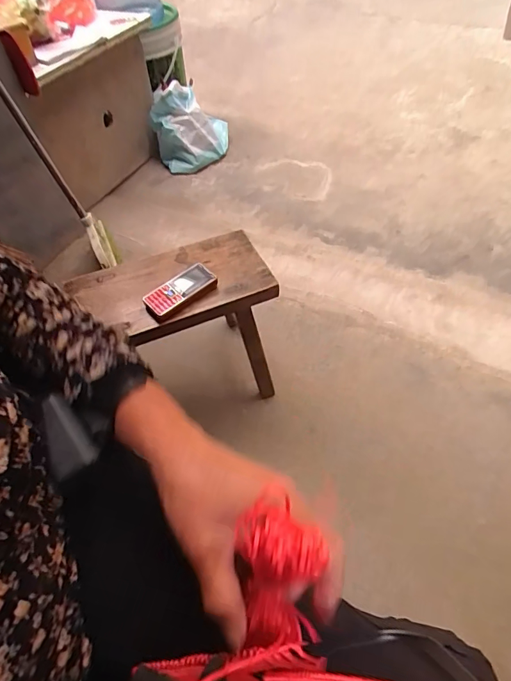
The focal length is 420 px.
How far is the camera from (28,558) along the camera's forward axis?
10.53 inches

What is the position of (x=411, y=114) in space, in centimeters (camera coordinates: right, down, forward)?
(65.7, -95.4, 176.8)

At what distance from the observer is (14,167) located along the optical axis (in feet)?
3.459

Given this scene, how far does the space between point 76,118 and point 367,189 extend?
3.229 ft

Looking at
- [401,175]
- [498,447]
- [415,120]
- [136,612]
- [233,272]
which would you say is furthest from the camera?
[415,120]

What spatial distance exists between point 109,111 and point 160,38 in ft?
1.177

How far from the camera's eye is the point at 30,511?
28.7 cm

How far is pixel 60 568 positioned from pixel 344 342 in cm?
84.7

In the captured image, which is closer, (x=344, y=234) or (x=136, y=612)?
(x=136, y=612)

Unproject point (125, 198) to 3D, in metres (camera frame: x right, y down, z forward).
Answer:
(-0.441, -0.484, 1.426)

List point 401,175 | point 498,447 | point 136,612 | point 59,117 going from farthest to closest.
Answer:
point 401,175 > point 59,117 > point 498,447 > point 136,612

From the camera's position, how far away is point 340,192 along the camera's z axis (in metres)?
1.523

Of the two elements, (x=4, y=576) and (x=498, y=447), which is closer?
(x=4, y=576)

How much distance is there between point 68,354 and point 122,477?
0.131m

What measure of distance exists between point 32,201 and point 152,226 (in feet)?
1.117

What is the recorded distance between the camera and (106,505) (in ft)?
1.219

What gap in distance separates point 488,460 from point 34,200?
1270 mm

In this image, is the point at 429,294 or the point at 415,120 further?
the point at 415,120

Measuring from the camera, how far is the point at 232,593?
247 mm

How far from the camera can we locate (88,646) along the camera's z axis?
29.9 cm

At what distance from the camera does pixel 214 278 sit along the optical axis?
733 millimetres

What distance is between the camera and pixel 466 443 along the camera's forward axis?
871mm

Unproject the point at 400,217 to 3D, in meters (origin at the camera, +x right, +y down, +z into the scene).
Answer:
(0.476, -0.403, 1.378)
